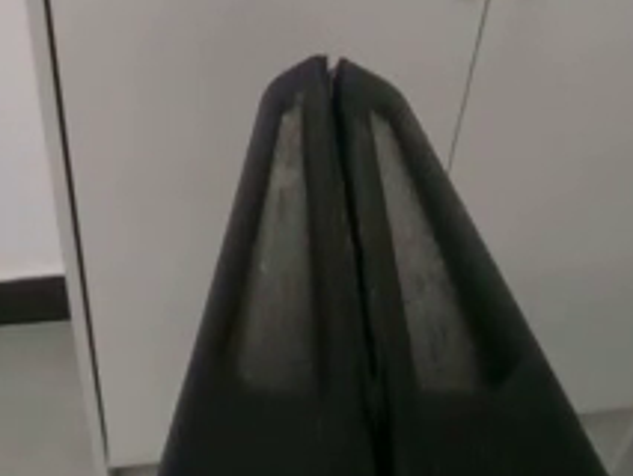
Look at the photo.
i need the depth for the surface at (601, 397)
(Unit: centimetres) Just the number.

91.7

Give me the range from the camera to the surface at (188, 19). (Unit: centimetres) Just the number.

49.5

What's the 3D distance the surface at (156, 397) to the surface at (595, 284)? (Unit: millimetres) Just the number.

351

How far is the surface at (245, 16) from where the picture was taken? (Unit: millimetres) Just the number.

504

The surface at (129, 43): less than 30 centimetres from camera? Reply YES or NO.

NO

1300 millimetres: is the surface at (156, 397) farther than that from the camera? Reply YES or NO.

NO

